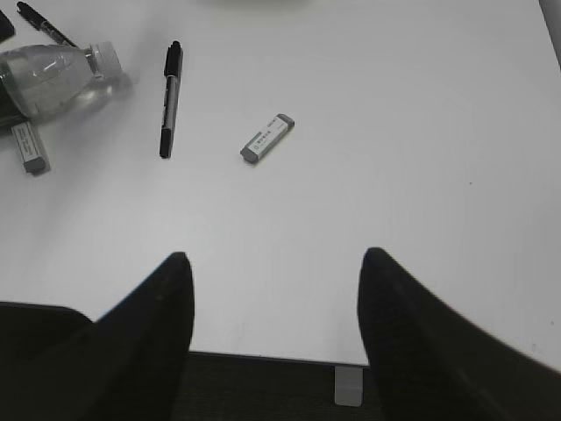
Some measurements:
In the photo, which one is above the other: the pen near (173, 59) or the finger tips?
the pen near (173, 59)
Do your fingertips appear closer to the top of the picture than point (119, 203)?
no
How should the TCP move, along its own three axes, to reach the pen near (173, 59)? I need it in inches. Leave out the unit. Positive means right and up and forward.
(-3.9, 0.7, 13.9)
